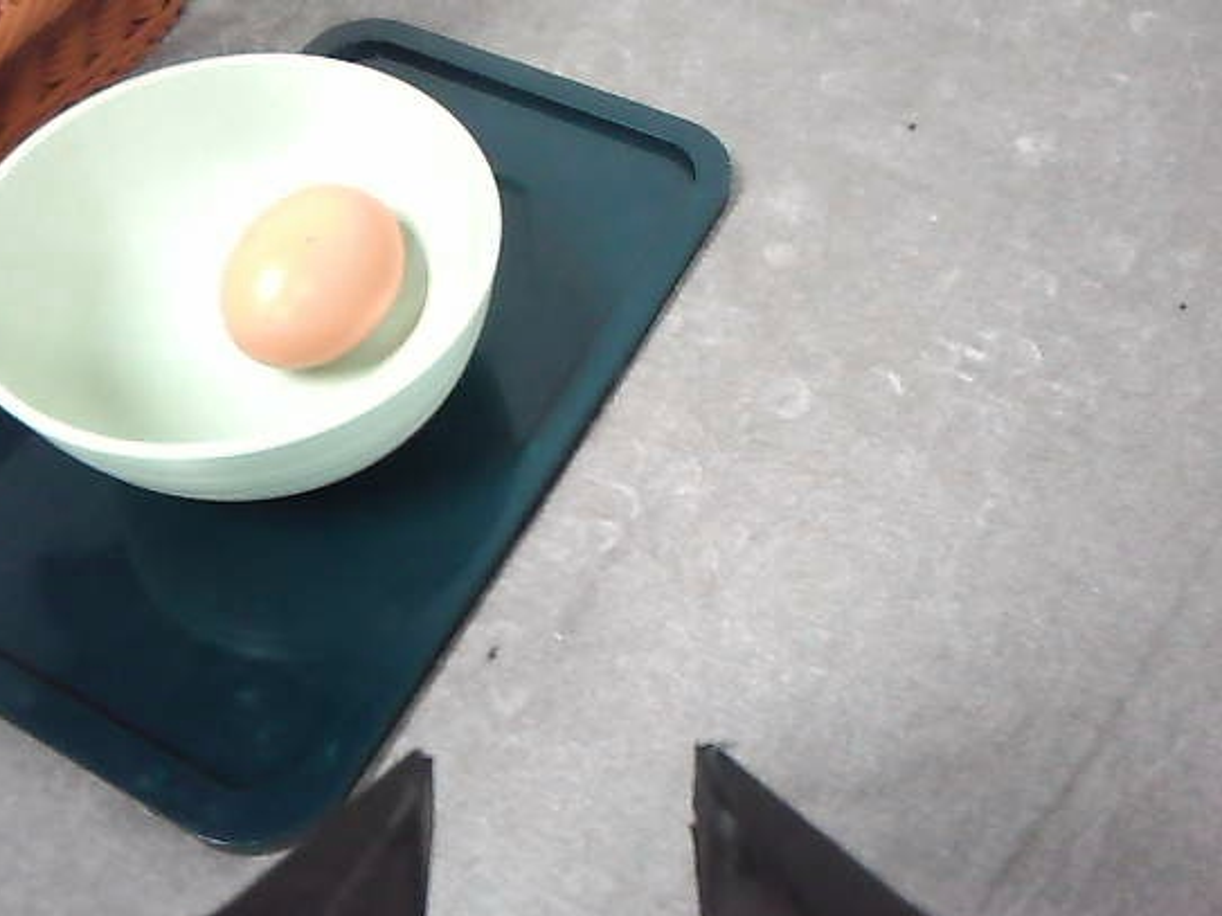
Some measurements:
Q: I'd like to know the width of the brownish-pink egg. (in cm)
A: 5.5 centimeters
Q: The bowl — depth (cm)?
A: 27.0 centimeters
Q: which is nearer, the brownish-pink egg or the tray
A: the brownish-pink egg
